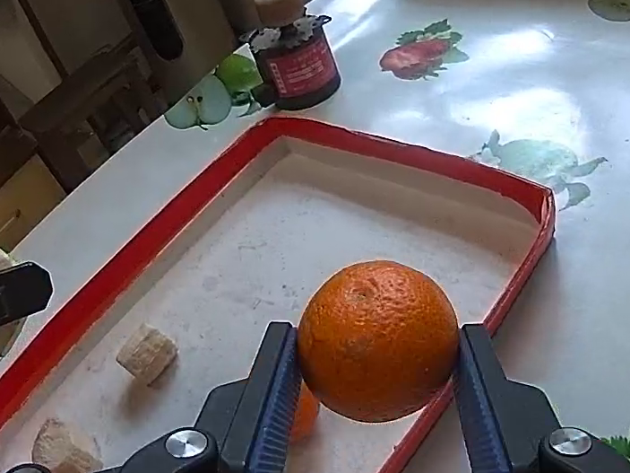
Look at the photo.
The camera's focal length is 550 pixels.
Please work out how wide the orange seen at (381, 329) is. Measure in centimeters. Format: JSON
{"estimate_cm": 3.4}
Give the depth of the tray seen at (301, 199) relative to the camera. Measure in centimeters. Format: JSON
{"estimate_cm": 33.6}
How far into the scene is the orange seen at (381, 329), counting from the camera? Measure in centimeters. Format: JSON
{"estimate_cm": 10.8}
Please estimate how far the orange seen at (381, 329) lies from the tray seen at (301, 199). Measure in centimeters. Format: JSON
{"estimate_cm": 23.3}
